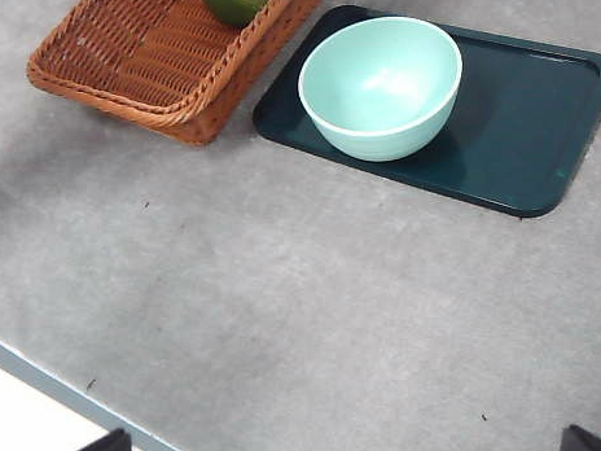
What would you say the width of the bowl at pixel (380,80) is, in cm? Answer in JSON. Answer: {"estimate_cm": 11.9}
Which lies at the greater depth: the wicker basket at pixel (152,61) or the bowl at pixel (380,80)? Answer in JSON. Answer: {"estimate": "wicker basket"}
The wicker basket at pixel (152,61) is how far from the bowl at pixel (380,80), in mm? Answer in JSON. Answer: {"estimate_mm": 233}
